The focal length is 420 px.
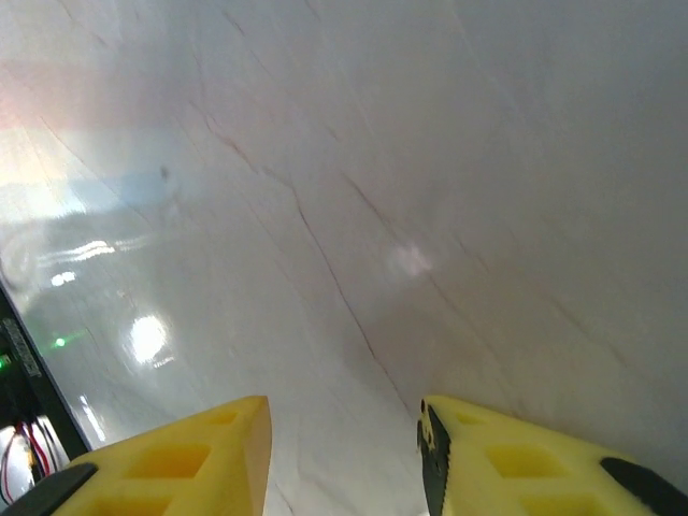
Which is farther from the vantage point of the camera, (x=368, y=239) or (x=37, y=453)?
(x=37, y=453)

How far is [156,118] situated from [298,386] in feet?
0.304

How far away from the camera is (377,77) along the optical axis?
0.082 meters

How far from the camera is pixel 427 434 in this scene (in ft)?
0.289

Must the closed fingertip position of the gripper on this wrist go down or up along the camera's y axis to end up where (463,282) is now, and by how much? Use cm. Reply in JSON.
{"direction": "up", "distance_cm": 3.1}

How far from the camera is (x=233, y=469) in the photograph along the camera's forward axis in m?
0.065

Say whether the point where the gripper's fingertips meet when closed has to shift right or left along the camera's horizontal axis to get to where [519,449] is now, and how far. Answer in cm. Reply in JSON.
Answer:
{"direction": "right", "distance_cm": 2.8}

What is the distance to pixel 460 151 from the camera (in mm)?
76

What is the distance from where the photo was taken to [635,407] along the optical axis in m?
0.068

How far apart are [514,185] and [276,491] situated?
122 mm

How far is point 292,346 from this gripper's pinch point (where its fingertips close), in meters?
0.030

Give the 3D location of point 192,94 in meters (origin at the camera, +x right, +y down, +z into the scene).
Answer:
(-0.041, -0.046, 0.118)

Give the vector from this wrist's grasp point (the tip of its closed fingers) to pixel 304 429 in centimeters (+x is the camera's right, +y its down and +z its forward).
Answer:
(-1.1, 1.4, 2.9)

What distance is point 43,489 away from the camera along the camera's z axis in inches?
2.26

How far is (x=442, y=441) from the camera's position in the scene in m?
0.076

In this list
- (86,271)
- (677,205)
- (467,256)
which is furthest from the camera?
(86,271)

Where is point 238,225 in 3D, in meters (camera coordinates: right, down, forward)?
(-0.028, -0.010, 0.119)

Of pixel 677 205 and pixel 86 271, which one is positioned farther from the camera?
pixel 86 271

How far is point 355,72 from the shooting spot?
0.279 ft

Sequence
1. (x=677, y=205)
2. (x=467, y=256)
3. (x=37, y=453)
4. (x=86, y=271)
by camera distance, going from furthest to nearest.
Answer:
(x=37, y=453) → (x=86, y=271) → (x=467, y=256) → (x=677, y=205)

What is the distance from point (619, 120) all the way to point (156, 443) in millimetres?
88

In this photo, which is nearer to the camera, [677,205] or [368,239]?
[677,205]

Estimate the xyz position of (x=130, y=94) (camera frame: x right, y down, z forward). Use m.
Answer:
(-0.068, -0.054, 0.137)

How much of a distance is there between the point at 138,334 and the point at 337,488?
10.5cm

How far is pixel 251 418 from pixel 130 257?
0.364 feet

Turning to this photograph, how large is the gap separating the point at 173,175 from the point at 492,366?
4.22 inches

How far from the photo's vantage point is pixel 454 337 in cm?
8.5
